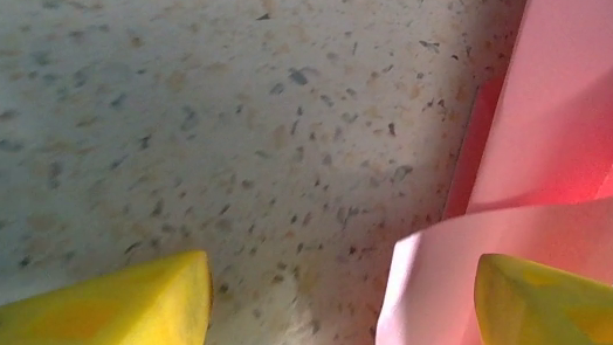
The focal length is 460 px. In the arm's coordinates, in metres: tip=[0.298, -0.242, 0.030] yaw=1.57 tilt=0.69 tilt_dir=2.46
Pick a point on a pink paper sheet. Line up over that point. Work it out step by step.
Pink paper sheet: at (576, 168)
Where the gripper would land: (305, 255)
Offset right in the picture ≈ 0.079 m
Offset up in the picture ≈ 0.019 m
Picture right, in the arm's axes = (cos(yaw), sin(yaw)) = (cos(1.57), sin(1.57)) = (0.001, 1.000)
Picture up, in the arm's axes = (-sin(yaw), cos(yaw)) = (-1.000, 0.001)
Move = offset right × picture right + offset up × picture up = 0.079 × (0.001, 1.000) + 0.019 × (-1.000, 0.001) = (-0.019, 0.079) m
Goal = tip + move = (0.298, -0.242) + (-0.019, 0.079) = (0.279, -0.163) m
Distance to move = √((-0.019)² + 0.079²) = 0.081 m
Lined up to begin with (within 0.02 m)? 0.081 ≥ 0.02, so no
